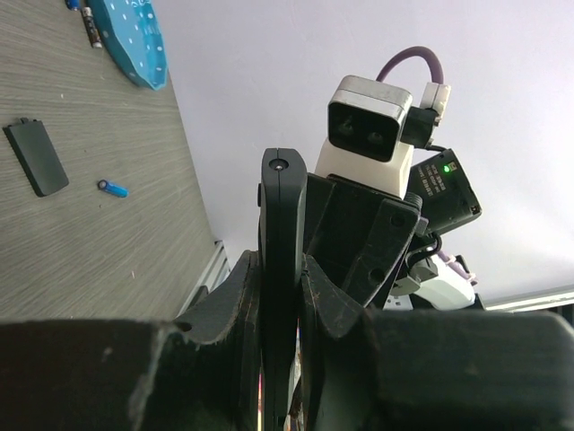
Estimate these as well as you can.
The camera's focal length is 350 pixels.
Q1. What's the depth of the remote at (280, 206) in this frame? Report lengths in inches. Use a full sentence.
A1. From where the picture was taken, the remote at (280, 206) is about 3.7 inches away.

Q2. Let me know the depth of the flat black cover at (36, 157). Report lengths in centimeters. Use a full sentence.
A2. The flat black cover at (36, 157) appears at a camera distance of 27.1 centimeters.

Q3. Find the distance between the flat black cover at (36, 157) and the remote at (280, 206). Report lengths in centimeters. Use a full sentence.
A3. The segment joining the flat black cover at (36, 157) and the remote at (280, 206) has a length of 26.7 centimeters.

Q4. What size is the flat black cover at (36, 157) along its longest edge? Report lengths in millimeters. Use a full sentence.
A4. A ruler laid along the flat black cover at (36, 157) would read about 58 millimeters.

